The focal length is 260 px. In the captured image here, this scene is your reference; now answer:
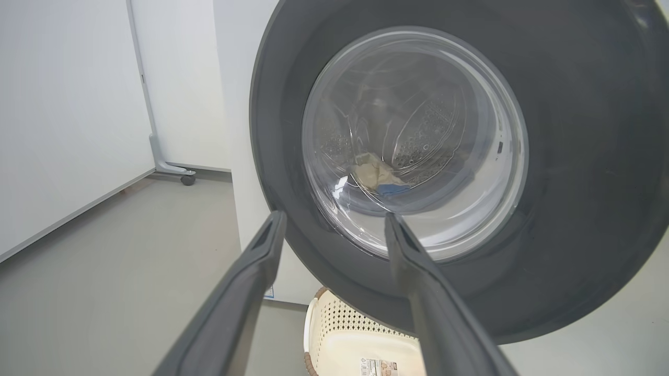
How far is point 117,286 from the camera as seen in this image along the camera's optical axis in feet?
2.223

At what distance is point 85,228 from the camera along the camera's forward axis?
0.880 meters

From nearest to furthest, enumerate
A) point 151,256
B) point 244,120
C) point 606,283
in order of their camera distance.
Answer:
point 606,283 < point 244,120 < point 151,256

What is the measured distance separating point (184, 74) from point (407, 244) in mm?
1214

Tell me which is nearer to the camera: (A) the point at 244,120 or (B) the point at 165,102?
(A) the point at 244,120

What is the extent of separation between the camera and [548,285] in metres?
0.237

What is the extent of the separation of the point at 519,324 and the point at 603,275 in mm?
93

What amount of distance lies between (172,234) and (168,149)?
1.643ft

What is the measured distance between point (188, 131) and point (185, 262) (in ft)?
2.049

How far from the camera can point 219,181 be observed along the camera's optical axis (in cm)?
126.5

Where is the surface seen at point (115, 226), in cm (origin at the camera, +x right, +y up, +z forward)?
(-79.9, -16.7, 90.5)

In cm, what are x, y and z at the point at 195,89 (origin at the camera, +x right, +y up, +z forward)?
(-57.1, 37.7, 103.9)

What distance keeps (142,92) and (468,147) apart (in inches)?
49.54

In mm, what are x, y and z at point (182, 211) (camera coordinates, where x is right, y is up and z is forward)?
(-612, -123, 1017)

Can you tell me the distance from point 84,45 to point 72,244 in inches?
26.12

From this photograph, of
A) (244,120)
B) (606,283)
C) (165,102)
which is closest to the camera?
(606,283)

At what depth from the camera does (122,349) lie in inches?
21.02

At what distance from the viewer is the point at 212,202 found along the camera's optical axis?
109.3cm

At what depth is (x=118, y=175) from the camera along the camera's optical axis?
1007 millimetres

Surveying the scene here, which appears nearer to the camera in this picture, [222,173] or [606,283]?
[606,283]

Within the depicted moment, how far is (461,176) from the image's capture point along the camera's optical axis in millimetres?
455

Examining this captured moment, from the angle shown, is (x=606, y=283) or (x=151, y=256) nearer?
(x=606, y=283)

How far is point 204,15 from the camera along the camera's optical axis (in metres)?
0.905
